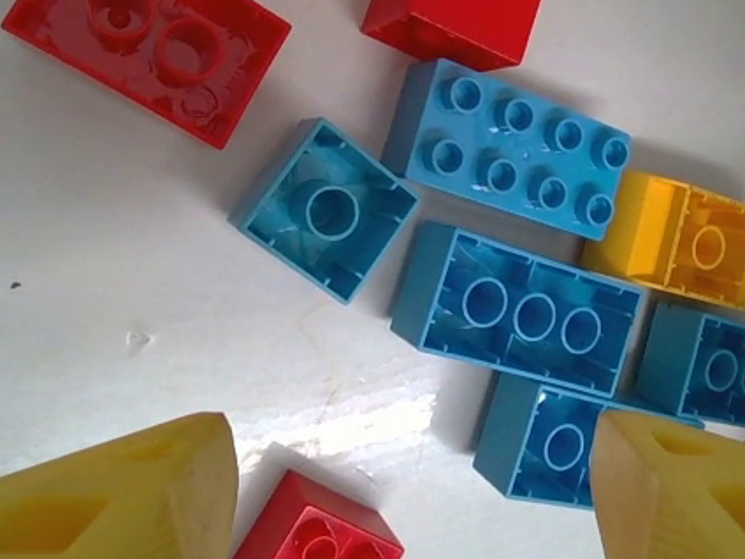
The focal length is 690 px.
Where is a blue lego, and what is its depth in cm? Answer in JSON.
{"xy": [473, 137], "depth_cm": 17.6}
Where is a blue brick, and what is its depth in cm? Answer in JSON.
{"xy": [710, 368], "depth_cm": 21.8}
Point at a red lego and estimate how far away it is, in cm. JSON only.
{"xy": [113, 2], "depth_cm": 14.1}
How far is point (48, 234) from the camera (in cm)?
15.6
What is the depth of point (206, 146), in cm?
16.8
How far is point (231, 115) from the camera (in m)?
0.149
